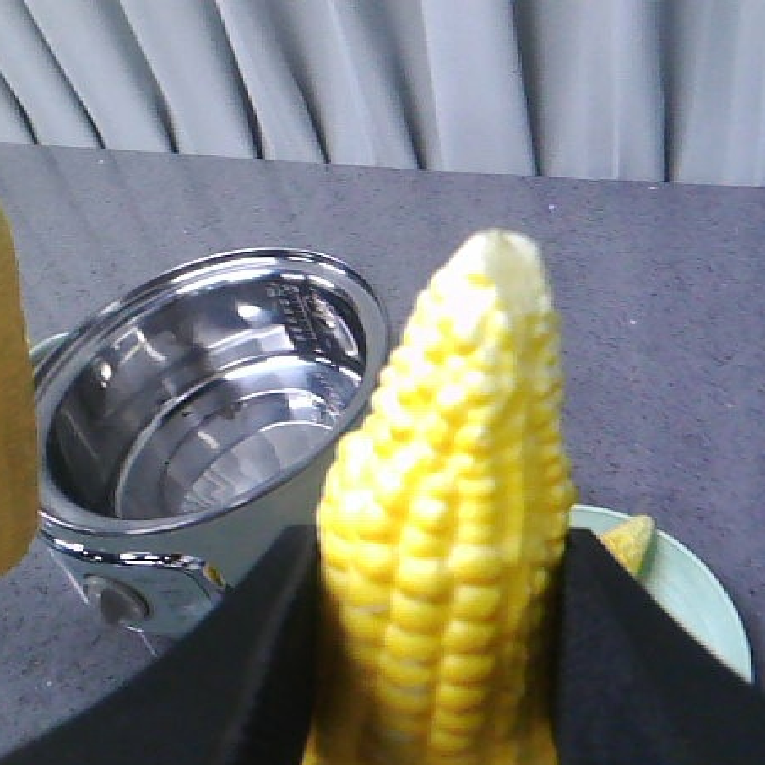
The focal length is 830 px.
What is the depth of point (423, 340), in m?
0.100
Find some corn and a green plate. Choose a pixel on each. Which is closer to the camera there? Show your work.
Corn: at (443, 514), depth ≈ 9.8 cm
Green plate: at (679, 581), depth ≈ 47.7 cm
Depths: 9.8 < 47.7
Answer: corn
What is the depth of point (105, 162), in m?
1.054
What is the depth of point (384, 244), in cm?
77.2
